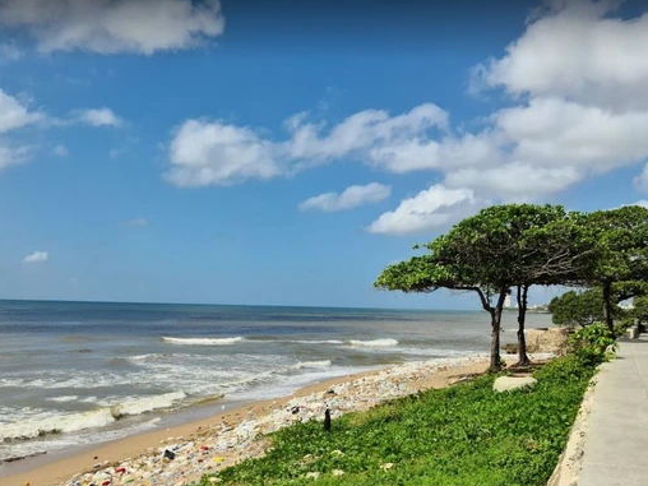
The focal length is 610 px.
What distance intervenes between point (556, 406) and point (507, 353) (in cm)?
2869

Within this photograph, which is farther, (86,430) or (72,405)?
(72,405)

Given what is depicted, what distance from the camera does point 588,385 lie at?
13.6 meters

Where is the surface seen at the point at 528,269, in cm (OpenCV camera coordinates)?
(702, 92, 2079)

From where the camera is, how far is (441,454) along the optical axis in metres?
8.87

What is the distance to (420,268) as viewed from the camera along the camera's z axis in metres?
20.7

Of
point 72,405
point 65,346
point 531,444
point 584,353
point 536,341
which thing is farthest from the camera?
point 65,346

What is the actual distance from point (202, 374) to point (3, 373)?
31.8 feet

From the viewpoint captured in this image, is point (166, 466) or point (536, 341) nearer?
point (166, 466)

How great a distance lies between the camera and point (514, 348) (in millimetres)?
39677

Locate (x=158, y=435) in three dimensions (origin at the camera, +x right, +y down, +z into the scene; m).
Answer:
(-4.64, 5.42, 17.32)

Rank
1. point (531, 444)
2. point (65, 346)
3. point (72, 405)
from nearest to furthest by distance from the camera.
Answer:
1. point (531, 444)
2. point (72, 405)
3. point (65, 346)

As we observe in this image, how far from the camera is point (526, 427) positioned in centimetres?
959

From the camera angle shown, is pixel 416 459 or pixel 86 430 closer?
pixel 416 459

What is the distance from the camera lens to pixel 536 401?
39.2 ft

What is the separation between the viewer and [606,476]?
6091mm

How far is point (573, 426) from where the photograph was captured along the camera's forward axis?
29.4ft

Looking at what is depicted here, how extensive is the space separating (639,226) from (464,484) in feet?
105

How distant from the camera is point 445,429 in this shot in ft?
35.1

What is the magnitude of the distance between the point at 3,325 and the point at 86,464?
244 ft

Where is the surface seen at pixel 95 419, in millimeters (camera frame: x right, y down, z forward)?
(-7127, 5491, 19260)

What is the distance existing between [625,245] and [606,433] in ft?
92.0

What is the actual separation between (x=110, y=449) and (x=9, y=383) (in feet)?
46.9
